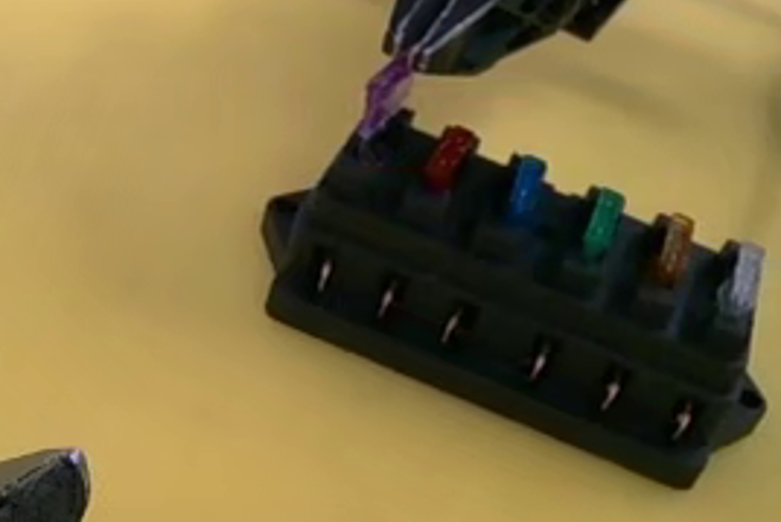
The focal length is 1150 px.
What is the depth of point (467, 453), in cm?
23.3
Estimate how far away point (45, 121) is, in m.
0.278
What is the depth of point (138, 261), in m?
0.252
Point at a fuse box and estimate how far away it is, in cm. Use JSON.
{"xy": [517, 290], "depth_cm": 22.5}
